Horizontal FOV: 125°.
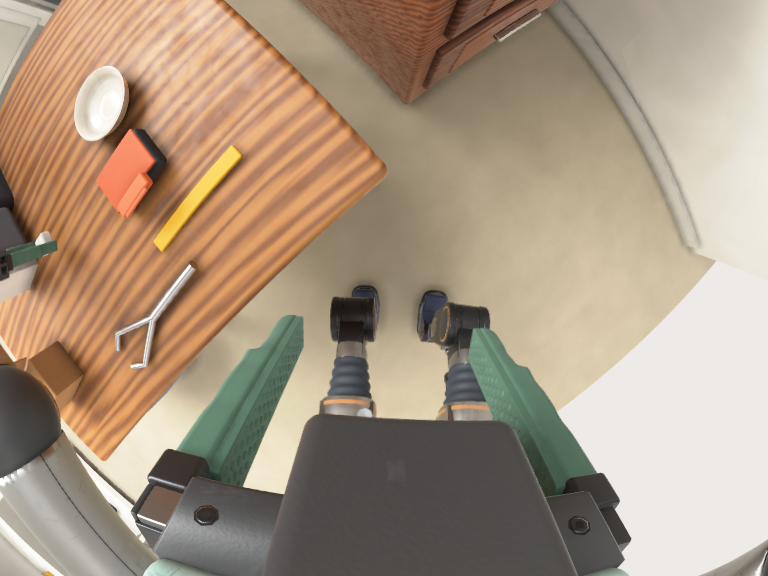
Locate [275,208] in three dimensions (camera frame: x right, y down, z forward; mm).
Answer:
(-133, -98, 411)

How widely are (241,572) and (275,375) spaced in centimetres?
8.4

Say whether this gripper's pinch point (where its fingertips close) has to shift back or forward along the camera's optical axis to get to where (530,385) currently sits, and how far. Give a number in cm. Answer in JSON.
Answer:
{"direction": "back", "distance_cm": 5.2}

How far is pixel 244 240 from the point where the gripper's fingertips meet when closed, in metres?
0.324

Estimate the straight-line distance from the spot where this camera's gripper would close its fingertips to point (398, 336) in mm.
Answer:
1189

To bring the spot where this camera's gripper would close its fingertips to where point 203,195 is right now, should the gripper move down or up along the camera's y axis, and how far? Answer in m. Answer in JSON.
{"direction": "up", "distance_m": 0.142}

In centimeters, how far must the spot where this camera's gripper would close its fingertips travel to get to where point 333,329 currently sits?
65.7

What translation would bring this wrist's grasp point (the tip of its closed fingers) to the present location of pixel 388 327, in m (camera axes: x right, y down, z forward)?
(0.015, 0.126, 1.165)

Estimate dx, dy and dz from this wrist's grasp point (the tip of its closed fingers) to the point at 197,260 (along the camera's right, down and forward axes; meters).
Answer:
(-0.255, -0.061, 0.263)

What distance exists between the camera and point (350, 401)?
2.205ft

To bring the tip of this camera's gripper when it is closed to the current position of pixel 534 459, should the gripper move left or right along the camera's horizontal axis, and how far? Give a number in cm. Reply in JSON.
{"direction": "right", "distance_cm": 4.0}

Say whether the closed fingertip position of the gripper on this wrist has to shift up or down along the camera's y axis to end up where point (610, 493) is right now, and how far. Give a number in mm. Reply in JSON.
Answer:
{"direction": "down", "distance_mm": 26}

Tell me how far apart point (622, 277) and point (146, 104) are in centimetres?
163.8

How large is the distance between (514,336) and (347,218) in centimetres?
79.9

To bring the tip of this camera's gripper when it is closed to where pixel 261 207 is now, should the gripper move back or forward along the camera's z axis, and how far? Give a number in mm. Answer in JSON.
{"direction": "forward", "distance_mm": 243}

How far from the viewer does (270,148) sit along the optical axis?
0.388 meters

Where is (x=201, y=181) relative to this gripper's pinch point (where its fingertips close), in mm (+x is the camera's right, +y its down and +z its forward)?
(-233, -159, 224)

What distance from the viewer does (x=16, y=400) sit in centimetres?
12.7

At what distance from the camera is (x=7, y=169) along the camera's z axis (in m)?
0.371

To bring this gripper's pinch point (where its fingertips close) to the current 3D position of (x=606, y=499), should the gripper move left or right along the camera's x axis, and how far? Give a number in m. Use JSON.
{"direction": "right", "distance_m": 0.051}
